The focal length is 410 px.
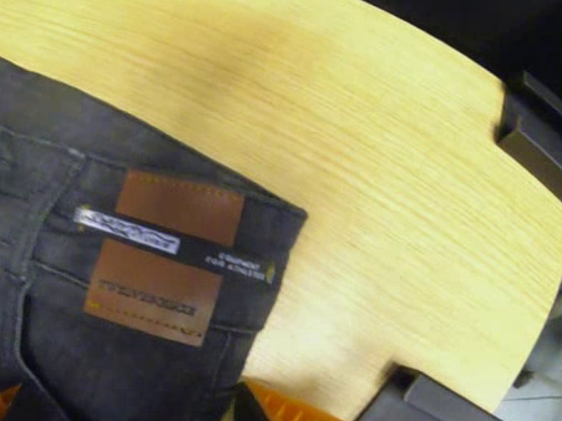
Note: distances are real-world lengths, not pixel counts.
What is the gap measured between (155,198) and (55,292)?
0.195 ft

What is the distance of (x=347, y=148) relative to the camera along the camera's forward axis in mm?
188

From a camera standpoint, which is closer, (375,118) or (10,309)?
(10,309)

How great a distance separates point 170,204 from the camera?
0.515ft

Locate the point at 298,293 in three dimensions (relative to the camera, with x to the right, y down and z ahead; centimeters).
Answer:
(0.9, 3.8, 16.4)

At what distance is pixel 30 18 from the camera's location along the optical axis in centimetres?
17.8

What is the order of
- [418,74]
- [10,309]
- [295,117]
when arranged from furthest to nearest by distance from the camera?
1. [418,74]
2. [295,117]
3. [10,309]

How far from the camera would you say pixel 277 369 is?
15.4 centimetres

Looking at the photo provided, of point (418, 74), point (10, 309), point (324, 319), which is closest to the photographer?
point (10, 309)

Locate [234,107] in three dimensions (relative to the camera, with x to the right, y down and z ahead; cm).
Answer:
(-1.9, -5.4, 18.3)

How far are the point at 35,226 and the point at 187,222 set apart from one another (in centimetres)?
6.3

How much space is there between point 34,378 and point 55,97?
0.147 meters

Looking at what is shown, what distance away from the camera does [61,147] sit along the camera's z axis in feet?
0.504

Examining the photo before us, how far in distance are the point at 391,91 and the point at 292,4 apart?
0.081 meters

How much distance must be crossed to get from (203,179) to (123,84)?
0.070 meters

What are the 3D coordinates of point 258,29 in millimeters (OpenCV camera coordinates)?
(-4, -112, 201)

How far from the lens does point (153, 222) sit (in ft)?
0.500

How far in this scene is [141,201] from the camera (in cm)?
15.5

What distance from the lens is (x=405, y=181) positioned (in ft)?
0.625

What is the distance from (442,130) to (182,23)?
154 mm

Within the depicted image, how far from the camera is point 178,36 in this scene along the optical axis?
190 millimetres

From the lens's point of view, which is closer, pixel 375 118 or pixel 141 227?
pixel 141 227

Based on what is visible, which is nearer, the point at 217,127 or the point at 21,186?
the point at 21,186
